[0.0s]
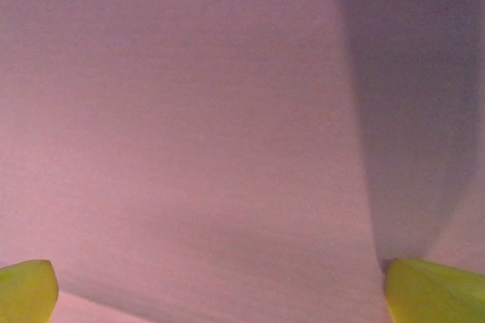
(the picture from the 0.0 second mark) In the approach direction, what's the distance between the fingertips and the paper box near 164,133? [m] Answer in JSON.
{"answer_m": 0.043}

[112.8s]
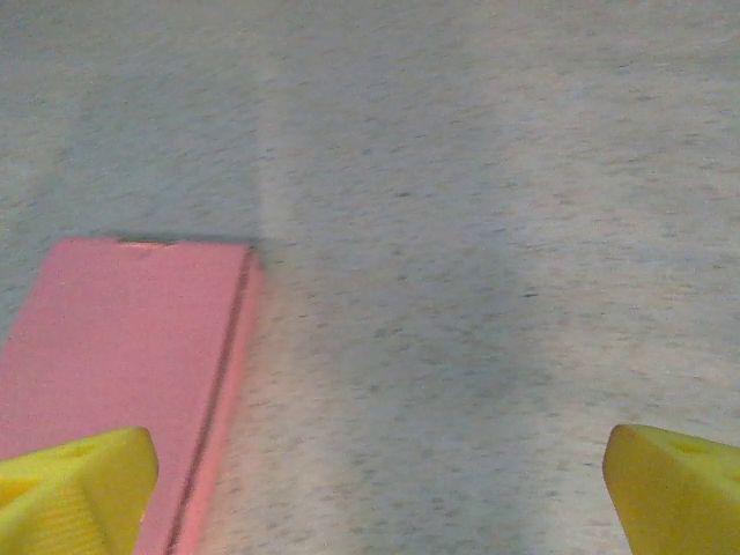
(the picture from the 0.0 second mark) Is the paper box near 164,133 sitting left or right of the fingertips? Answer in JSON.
{"answer": "left"}

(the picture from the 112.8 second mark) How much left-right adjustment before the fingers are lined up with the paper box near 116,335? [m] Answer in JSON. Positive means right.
{"right_m": -0.141}

